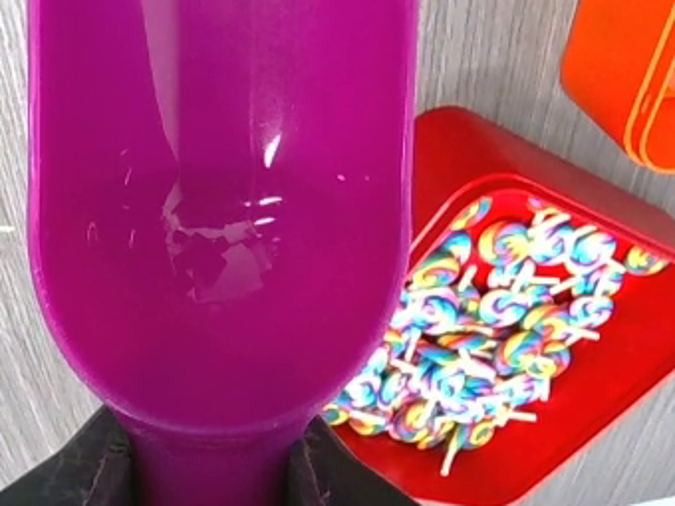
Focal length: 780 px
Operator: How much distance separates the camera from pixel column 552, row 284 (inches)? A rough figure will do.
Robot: about 17 inches
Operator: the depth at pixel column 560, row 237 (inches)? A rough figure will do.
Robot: about 16 inches
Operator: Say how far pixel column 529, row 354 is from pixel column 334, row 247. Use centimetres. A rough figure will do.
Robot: about 33 centimetres
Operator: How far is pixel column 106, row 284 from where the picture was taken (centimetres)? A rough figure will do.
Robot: about 12 centimetres
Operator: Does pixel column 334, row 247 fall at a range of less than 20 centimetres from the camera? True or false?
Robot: true
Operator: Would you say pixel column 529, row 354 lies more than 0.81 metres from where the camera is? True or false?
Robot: false
